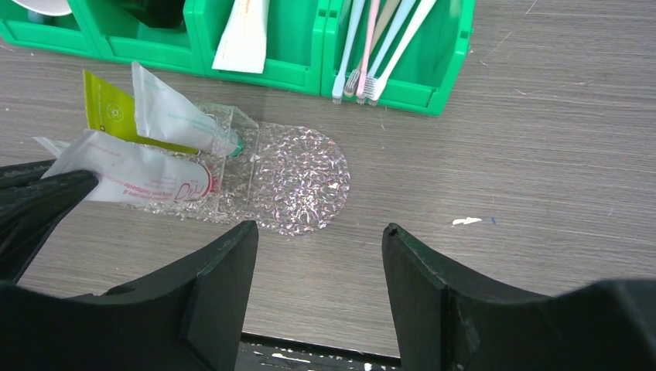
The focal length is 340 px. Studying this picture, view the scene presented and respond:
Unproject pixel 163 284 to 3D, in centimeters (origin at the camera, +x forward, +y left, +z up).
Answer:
(7.9, 3.8, -2.3)

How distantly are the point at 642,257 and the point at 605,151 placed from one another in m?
0.11

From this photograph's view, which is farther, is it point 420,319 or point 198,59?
point 198,59

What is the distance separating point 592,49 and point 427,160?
20.3cm

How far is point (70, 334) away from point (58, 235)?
0.44 metres

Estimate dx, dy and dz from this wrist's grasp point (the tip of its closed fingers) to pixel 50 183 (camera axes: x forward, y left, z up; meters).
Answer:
(0.004, 0.124, 0.021)

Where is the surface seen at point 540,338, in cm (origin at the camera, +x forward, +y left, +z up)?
(4.7, -3.1, -2.1)

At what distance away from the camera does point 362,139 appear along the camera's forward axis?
0.36 m

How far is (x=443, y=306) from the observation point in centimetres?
7.5

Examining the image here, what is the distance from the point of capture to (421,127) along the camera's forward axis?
35.4cm

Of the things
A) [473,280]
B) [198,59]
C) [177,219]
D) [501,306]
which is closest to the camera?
[501,306]

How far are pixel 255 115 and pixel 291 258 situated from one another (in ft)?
0.53

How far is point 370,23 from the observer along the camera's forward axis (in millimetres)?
319

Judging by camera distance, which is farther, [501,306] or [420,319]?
[420,319]

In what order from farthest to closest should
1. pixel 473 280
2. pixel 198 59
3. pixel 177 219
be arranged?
pixel 177 219 → pixel 198 59 → pixel 473 280

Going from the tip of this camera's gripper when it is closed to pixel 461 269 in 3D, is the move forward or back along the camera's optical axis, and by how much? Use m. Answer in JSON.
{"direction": "back", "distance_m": 0.057}

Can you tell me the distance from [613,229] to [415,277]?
0.35 m

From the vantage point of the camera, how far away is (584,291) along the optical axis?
0.130 ft

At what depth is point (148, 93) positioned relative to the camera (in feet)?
0.72

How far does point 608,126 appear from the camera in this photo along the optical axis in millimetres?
336

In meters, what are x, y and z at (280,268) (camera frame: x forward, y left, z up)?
(0.363, 0.047, -0.085)

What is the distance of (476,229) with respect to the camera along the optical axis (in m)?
0.34

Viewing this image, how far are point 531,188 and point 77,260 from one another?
1.673 ft

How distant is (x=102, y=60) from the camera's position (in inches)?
15.46

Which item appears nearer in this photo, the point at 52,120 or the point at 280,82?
the point at 280,82

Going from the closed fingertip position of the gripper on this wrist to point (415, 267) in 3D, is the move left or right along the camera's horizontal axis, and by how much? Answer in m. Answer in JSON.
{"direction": "right", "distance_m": 0.030}

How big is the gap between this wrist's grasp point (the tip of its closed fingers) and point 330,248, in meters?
0.21
